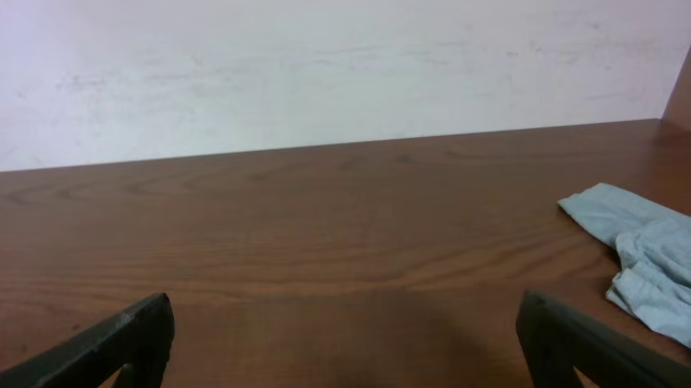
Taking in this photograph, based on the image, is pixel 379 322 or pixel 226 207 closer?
pixel 379 322

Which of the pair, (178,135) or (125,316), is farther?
(178,135)

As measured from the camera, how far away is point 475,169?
49.4cm

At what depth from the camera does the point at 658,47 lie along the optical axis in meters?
0.541

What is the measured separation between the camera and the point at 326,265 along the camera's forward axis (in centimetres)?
34.9

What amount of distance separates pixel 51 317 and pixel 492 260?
41.7cm

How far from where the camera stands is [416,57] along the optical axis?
54.2cm

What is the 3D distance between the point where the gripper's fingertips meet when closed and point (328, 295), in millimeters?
229

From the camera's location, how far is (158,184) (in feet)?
1.744

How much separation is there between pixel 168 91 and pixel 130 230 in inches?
9.88

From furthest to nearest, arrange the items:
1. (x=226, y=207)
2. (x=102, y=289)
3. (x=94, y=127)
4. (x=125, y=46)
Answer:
(x=94, y=127), (x=125, y=46), (x=226, y=207), (x=102, y=289)

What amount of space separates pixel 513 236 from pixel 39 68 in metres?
0.721

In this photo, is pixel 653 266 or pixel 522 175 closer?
pixel 653 266

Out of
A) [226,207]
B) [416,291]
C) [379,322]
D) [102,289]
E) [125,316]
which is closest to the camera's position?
[125,316]

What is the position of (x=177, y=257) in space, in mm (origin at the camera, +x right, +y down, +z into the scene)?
(-179, 70, 379)

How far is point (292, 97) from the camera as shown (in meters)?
0.572

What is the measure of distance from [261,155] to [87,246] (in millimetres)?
276

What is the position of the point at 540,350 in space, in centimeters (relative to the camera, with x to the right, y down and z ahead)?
(4.9, 3.9, 8.5)

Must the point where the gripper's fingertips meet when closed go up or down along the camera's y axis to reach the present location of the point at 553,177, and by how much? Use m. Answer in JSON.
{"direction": "up", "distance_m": 0.055}

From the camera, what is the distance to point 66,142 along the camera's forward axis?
0.610 m

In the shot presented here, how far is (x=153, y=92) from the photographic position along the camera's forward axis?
0.566m

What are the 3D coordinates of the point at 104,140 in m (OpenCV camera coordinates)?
(-0.417, -0.091, 0.609)

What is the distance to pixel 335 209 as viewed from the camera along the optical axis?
43.4cm

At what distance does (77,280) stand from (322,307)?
26.3cm

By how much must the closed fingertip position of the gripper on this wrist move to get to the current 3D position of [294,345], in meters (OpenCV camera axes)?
(-0.038, 0.086, 0.180)

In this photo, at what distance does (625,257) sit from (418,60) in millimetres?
380

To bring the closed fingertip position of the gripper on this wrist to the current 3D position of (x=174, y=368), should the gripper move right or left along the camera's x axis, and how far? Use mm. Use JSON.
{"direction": "left", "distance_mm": 128}
